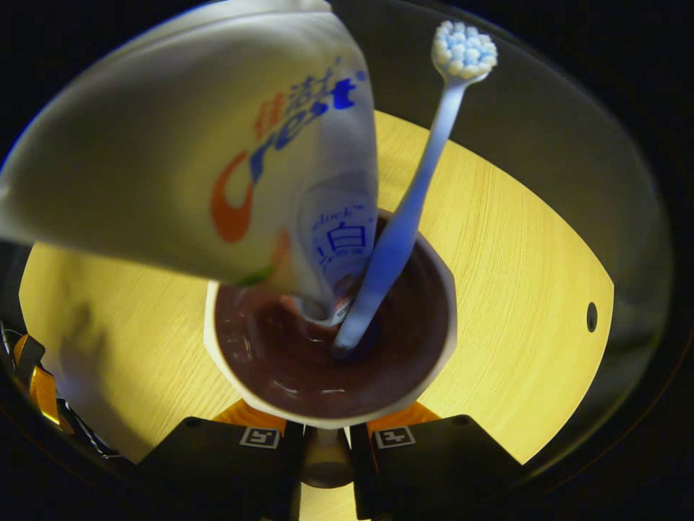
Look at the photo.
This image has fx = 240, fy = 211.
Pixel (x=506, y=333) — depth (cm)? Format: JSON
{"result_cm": 17.1}
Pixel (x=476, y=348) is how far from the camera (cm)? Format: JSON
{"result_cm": 16.5}
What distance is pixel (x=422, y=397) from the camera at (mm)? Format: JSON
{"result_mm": 147}
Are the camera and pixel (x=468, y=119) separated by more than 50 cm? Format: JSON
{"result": false}
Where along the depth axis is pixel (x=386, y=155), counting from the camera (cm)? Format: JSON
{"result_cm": 24.1}
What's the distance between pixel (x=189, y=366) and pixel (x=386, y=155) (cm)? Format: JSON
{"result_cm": 31.1}
